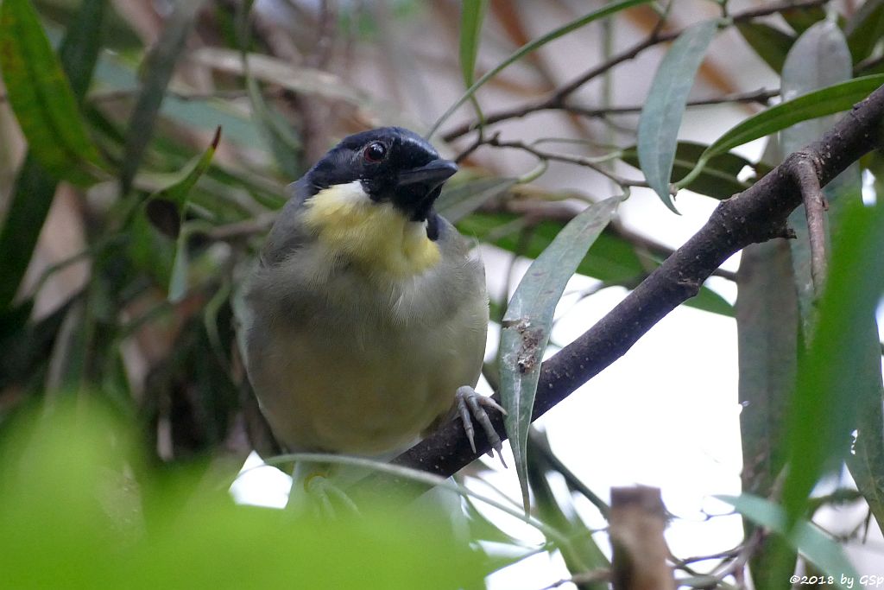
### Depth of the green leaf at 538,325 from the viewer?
0.338 m.

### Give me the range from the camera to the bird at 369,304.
0.432 m.

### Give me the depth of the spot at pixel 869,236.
0.220 m.

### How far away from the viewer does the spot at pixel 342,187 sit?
0.462 m.

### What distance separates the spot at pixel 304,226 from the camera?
0.453 m.

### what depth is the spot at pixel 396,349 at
0.430 m.

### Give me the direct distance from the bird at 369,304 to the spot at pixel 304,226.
0.037 m.

